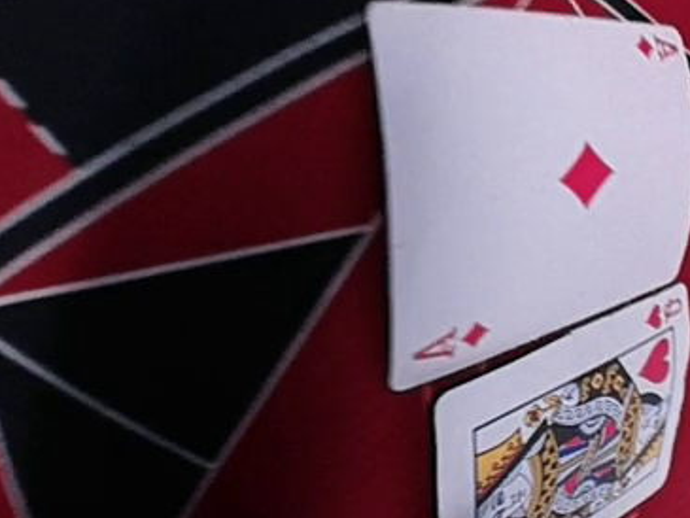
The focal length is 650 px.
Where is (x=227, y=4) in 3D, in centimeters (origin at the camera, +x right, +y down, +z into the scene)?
(-1.6, -3.3, 7.8)

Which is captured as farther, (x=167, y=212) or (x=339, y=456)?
(x=339, y=456)

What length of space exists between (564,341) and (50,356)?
3.65 inches

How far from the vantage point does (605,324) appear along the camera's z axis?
128mm

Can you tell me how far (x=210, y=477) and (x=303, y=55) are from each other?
0.062 metres

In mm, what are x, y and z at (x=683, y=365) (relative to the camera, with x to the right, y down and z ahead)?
(87, 29, 149)

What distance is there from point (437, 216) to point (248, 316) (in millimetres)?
33

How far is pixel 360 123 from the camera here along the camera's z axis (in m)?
0.092

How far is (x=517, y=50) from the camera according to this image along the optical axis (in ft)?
0.334

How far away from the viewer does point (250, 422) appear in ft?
0.300

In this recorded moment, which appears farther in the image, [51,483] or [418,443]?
[418,443]

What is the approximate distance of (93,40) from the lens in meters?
0.071

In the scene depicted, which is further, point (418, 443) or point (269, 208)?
point (418, 443)

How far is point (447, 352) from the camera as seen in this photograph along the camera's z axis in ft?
0.349

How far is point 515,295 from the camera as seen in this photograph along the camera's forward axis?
11.1 centimetres

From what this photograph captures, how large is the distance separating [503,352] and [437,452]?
0.073ft

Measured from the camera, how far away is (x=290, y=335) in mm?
92

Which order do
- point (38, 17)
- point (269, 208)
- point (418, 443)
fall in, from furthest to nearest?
point (418, 443)
point (269, 208)
point (38, 17)

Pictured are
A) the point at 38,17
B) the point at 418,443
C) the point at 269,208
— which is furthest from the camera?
the point at 418,443

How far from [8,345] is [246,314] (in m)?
0.033

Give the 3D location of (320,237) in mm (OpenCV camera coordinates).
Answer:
(-3, -3, 92)

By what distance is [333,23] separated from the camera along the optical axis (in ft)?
0.284

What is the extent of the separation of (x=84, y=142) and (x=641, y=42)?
0.109m
